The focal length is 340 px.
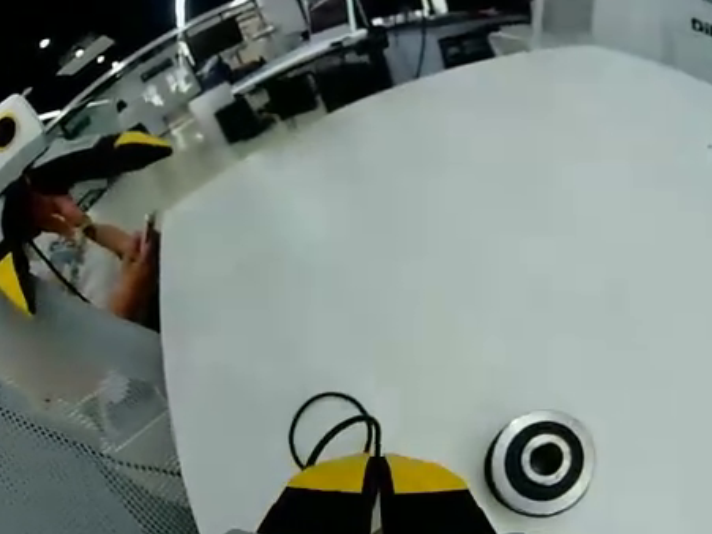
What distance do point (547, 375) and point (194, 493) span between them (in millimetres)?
194

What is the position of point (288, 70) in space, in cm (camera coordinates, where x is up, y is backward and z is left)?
(34.1, -49.7, 12.1)

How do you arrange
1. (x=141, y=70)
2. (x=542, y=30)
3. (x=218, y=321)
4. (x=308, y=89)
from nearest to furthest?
(x=218, y=321) → (x=542, y=30) → (x=308, y=89) → (x=141, y=70)

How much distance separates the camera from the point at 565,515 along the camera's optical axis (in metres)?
0.084

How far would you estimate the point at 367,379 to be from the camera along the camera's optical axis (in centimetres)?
16.1

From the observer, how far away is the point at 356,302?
0.200m

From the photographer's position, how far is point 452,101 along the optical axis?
1.364ft

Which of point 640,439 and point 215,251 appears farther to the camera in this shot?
point 215,251

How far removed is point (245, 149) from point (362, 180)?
3172 millimetres

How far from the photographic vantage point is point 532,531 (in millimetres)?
85

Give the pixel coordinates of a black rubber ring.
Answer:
(333, 428)

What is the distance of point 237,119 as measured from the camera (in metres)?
3.166

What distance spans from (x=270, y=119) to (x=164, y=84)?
2.129 m

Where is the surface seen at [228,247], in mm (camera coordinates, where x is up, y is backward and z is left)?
(20, -299, 121)

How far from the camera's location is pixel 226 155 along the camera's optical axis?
3099 mm

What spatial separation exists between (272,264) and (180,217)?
0.786 ft

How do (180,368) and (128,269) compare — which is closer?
(180,368)

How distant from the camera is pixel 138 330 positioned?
0.784 ft
